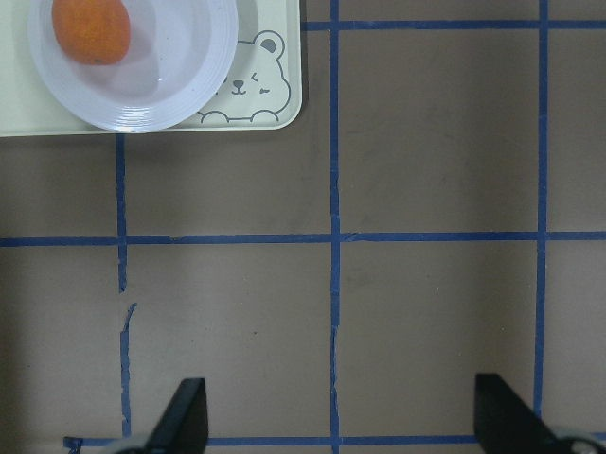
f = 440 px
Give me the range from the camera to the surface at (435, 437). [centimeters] The camera is 52.0 cm from the surface at (435, 437).
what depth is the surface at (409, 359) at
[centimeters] Depth: 51.5 cm.
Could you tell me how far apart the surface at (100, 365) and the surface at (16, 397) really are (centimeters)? Around 10.9 cm, point to point.
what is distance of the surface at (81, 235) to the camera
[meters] It's 0.502 m away.
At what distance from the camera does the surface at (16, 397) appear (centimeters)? I'd estimate 51.3 cm.
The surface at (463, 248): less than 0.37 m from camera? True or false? false
